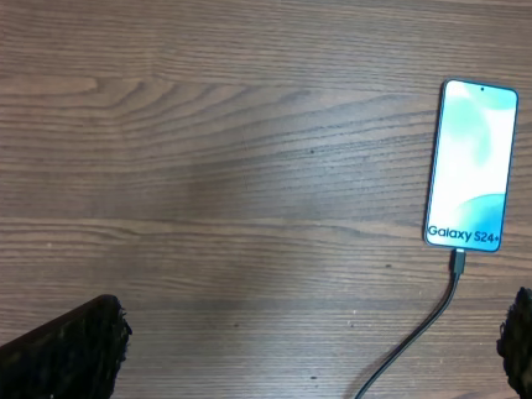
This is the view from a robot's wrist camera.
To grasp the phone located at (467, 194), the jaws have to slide right.
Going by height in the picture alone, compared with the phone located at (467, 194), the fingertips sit lower.
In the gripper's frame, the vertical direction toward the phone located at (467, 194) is down.
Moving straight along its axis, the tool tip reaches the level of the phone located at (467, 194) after 0.265 m.
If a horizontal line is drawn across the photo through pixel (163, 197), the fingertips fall below it.
